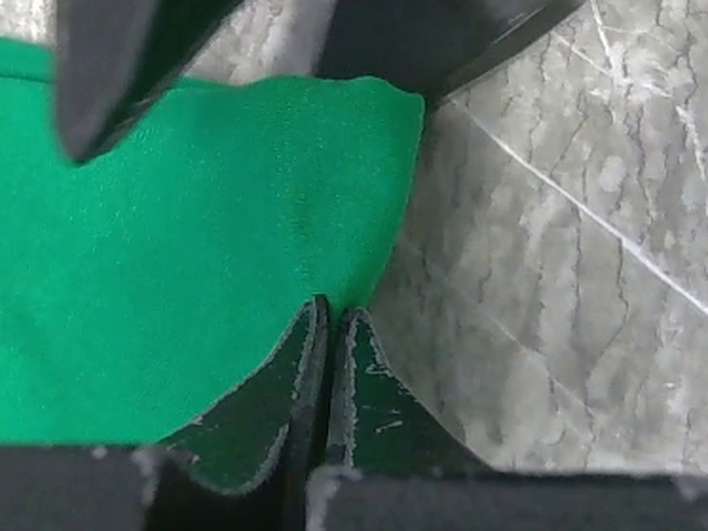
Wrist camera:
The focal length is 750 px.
pixel (48,55) vs pixel (452,84) farther: pixel (48,55)
closer: pixel (391,446) or pixel (538,114): pixel (391,446)
depth at pixel (177,296) (centimetres): 21.5
pixel (600,95) z-depth (centimetres): 20.7
pixel (617,431) distance from viewpoint (centimetres): 19.9
